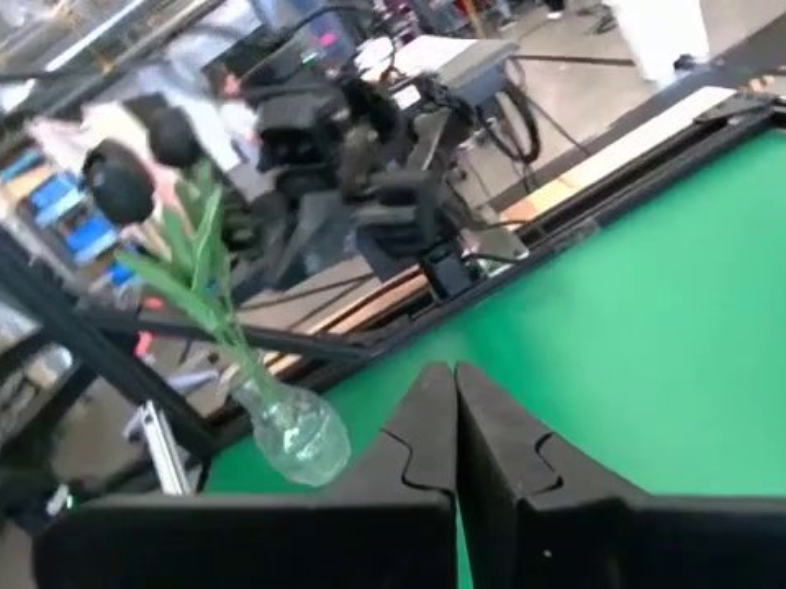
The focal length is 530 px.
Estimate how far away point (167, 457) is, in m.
0.579
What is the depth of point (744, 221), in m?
0.457
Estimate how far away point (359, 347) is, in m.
0.600
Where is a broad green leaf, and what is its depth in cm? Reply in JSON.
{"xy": [192, 303], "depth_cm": 38.0}
